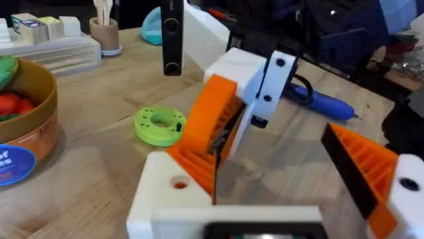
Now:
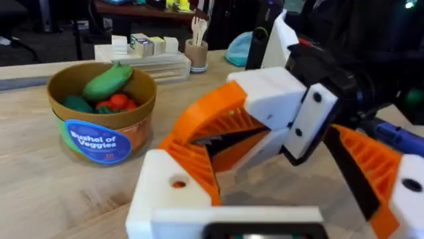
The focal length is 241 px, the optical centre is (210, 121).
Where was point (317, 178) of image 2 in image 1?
[248, 149]
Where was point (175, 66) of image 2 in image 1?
[81, 51]
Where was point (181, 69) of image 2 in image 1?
[89, 54]
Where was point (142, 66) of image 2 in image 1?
[36, 55]
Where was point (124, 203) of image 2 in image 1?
[39, 227]
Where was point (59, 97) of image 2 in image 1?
out of view
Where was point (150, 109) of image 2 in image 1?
[53, 107]
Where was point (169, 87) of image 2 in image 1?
[78, 77]
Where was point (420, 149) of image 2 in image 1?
[326, 106]
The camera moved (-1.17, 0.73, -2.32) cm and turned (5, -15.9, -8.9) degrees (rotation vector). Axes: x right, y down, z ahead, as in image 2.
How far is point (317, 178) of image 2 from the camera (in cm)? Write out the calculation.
Same point in image 1: (248, 149)
Lens distortion: small
Corrected for the turn = (248, 149) rotated by (-5, 15.9, 8.9) degrees = (315, 186)
Parallax in y = 186 - 178 = 8 px, too small to triangulate
Depth ~ 41.2 cm
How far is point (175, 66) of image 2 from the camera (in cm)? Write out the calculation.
Same point in image 1: (81, 51)
Lens distortion: small
Corrected for the turn = (81, 51) rotated by (-5, 15.9, 8.9) degrees = (168, 67)
Parallax in x = 168 - 175 = -7 px, too small to triangulate
Depth ~ 56.5 cm
